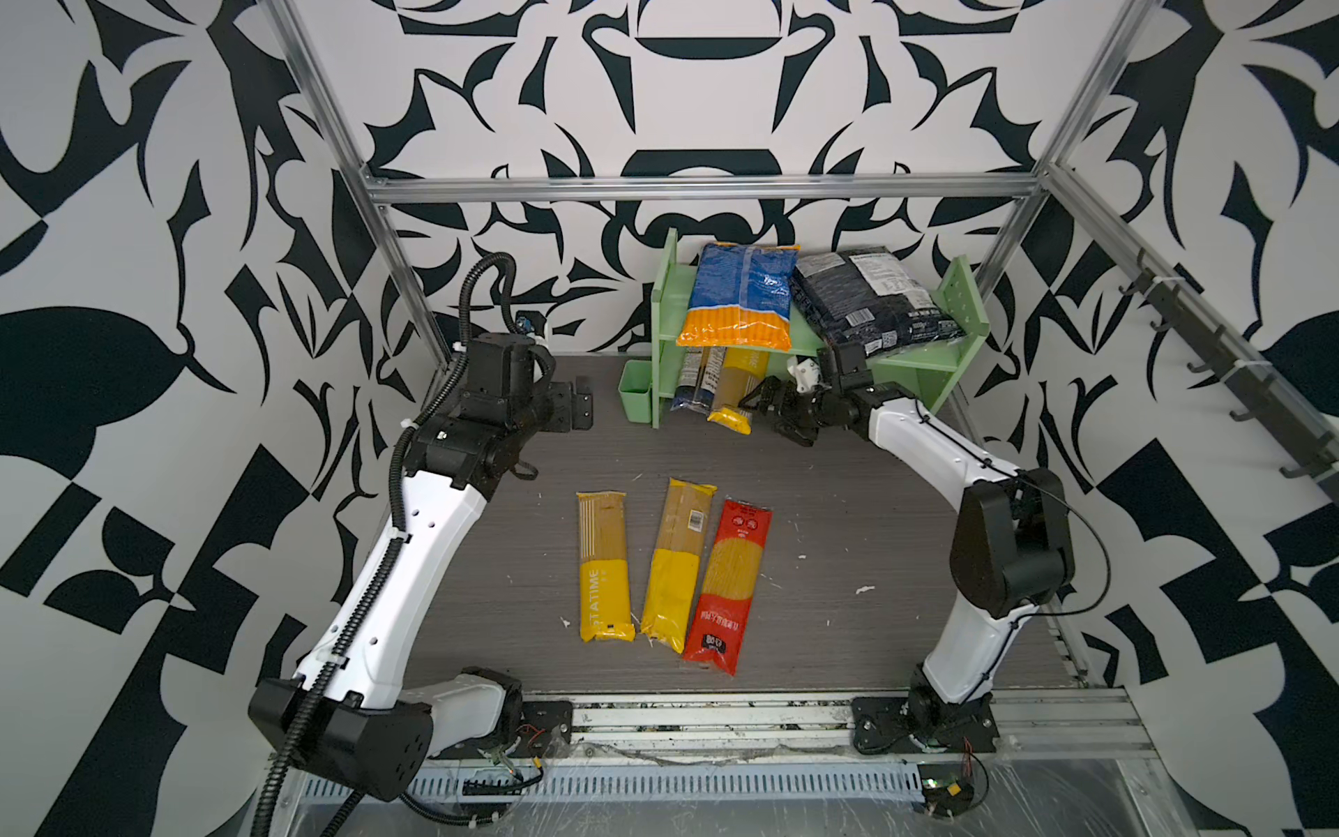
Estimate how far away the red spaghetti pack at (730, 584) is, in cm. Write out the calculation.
Opposite edges: (704, 577), (756, 590)
True size ~ 8.8 cm
Size in the image = sqrt((756 - 704)**2 + (590 - 577)**2) = 54 px
Focal length ~ 530 px
Distance = focal length * true size / size in the image = 530 * 8.8 / 54 = 86.4 cm
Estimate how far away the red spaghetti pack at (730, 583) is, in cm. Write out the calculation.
Opposite edges: (710, 664), (750, 502)
True size ~ 28.1 cm
Size in the image = sqrt((750 - 710)**2 + (664 - 502)**2) = 167 px
Distance = focal length * true size / size in the image = 530 * 28.1 / 167 = 89.2 cm
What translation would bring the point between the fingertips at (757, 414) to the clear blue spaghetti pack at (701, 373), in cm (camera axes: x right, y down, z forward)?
-9.4, -7.6, 6.0
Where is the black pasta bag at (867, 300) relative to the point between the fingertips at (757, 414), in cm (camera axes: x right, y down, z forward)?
16.6, -18.3, -7.7
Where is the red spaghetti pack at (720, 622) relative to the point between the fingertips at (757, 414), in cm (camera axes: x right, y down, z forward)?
-7.3, 32.2, -10.5
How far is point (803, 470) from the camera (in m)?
1.039
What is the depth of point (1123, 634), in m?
0.786
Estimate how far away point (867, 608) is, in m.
0.864
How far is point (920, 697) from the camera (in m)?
0.668
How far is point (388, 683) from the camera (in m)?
0.406
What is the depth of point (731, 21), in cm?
77.3
